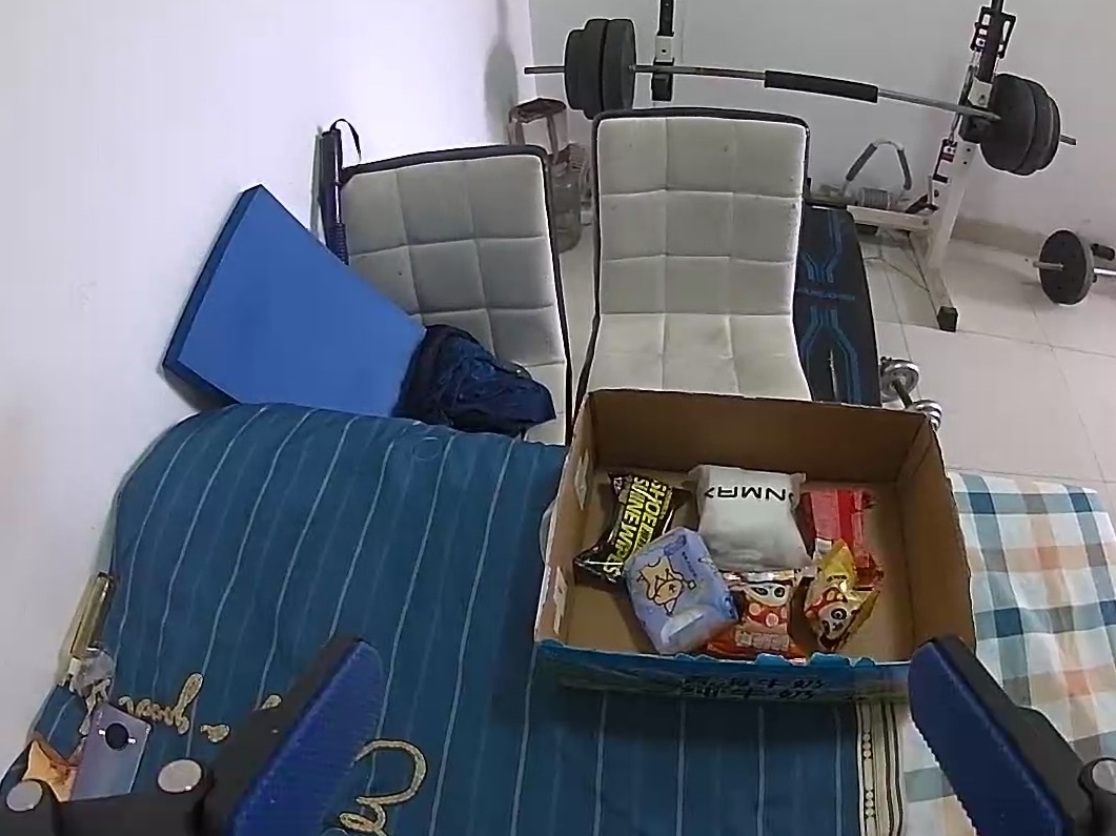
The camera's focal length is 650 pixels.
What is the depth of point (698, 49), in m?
1.875
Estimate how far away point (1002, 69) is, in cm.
171.3
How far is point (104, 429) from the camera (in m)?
0.569
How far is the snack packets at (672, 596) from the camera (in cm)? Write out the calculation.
Actual span ≈ 8.3 cm
Edge pixels: (636, 616), (718, 572)
Span in the image = √((718 − 636)² + (616 − 572)²) = 93 px
Depth = focal length × actual span ÷ span in the image = 650 × 8.3 ÷ 93 = 58.0 cm
